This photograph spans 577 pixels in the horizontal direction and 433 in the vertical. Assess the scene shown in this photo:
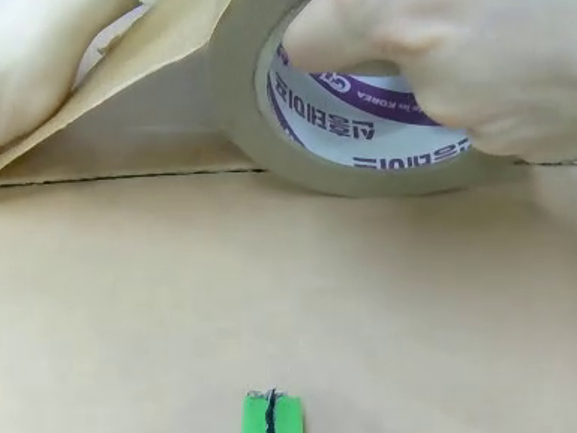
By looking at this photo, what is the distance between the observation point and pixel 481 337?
0.156 m

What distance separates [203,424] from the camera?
152 millimetres

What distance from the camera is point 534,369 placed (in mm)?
152

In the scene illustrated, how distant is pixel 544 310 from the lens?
16.0 centimetres

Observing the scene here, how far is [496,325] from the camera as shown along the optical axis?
15.7 centimetres

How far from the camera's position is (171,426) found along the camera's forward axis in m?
0.153

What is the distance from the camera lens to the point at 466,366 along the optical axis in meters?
0.153

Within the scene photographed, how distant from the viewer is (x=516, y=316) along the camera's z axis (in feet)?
0.518
